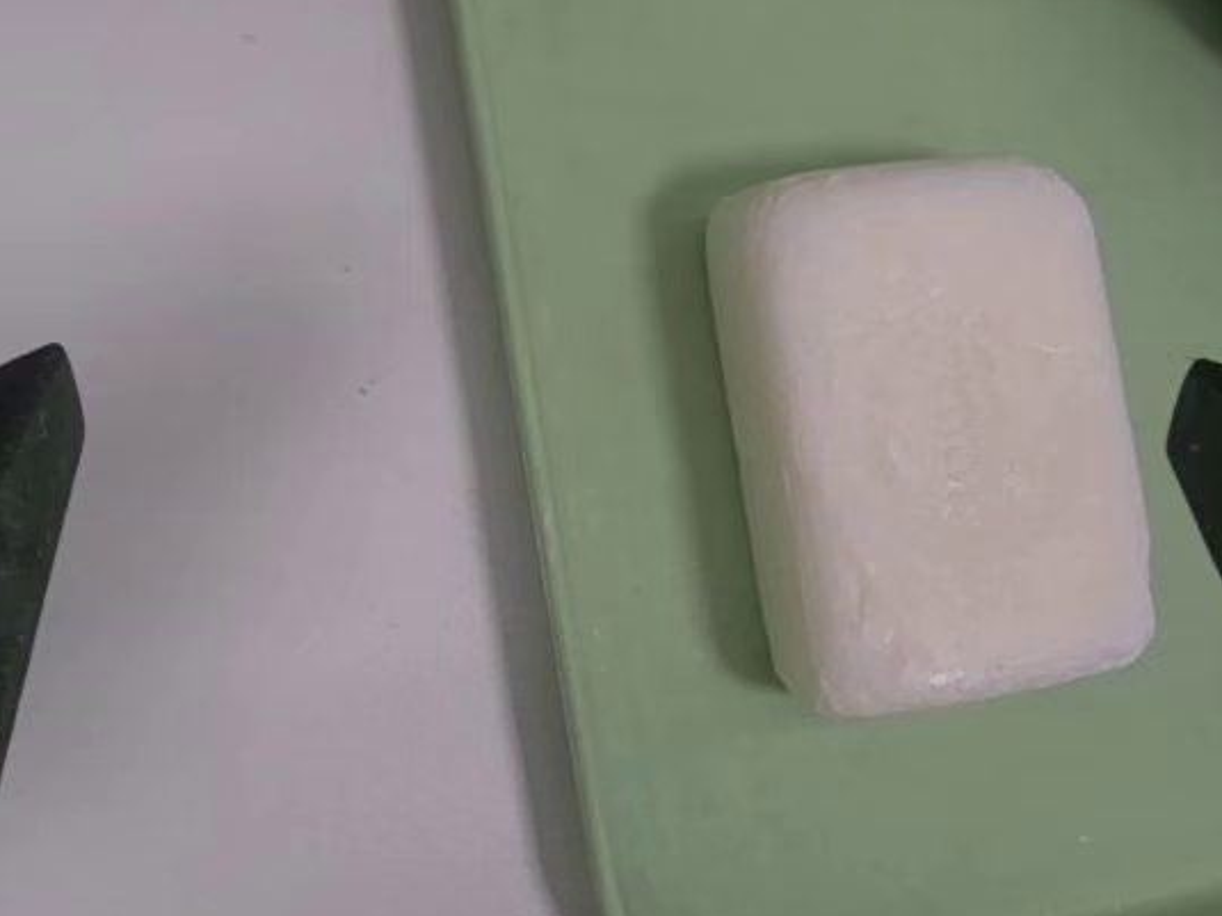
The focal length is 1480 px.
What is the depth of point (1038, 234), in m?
0.236
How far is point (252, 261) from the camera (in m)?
0.243
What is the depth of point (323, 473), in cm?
24.1
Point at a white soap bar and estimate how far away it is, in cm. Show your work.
Pixel: (910, 293)
Endpoints: (890, 165), (976, 700)
Size in pixels = √((976 − 890)² + (700 − 165)²) = 542 px
Actual size ≈ 8.5 cm
Depth = focal length × actual size ÷ size in pixels = 1480 × 8.5 ÷ 542 = 23.2 cm
